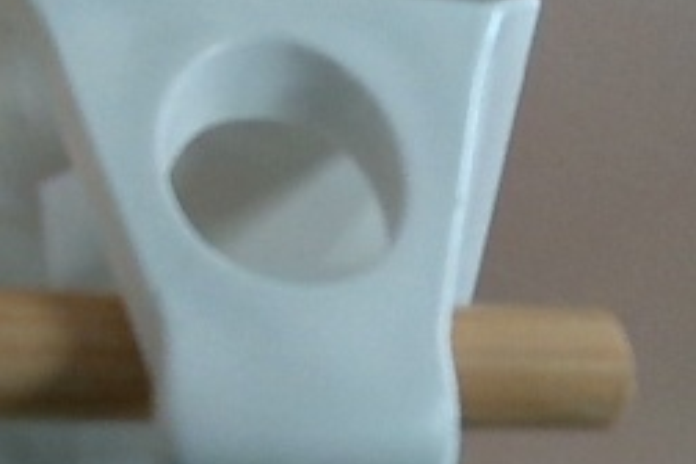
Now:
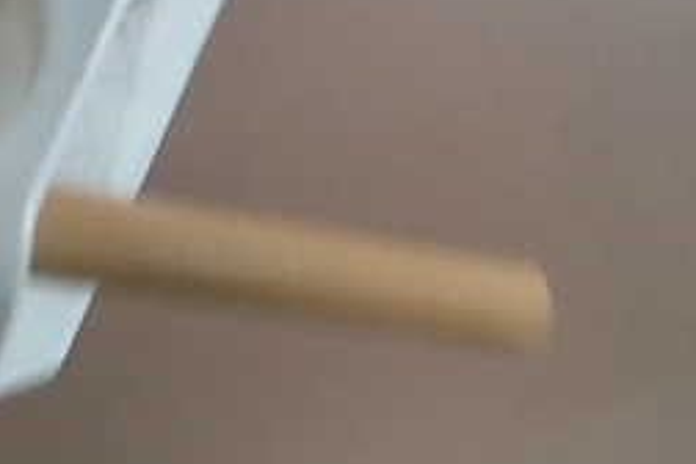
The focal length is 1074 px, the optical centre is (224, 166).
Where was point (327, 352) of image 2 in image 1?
hidden
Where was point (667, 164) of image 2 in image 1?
out of view
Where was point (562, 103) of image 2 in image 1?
[665, 72]
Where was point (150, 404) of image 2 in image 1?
hidden
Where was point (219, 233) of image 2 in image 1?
moved
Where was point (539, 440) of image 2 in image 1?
[669, 439]
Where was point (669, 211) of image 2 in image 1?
out of view
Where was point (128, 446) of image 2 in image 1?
out of view
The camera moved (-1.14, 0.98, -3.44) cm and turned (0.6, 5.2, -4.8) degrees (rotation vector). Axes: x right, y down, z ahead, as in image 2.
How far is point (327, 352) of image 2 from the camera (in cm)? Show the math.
Match in image 1: hidden, so can't triangulate
Estimated depth ≈ 50.3 cm
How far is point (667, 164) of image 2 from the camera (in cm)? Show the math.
Match in image 1: out of view, so can't triangulate
Estimated depth ≈ 65.9 cm
